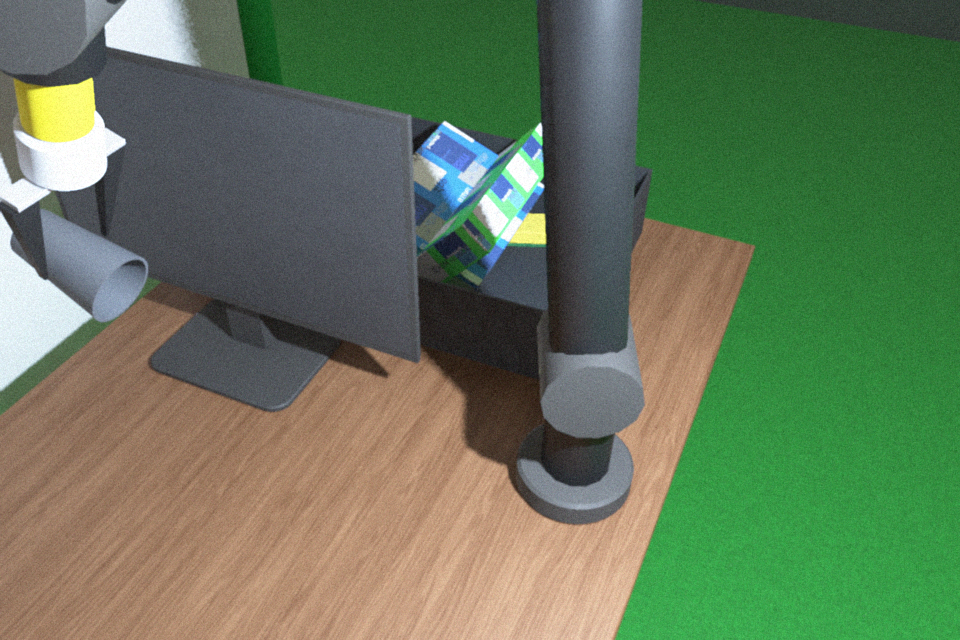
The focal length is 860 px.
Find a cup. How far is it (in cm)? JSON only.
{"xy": [89, 267], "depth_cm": 80.0}
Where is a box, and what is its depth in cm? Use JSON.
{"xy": [485, 211], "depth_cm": 116.6}
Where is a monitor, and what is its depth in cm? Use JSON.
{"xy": [260, 221], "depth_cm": 101.7}
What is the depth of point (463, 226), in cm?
112.7
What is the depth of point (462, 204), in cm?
127.1
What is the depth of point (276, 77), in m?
2.58
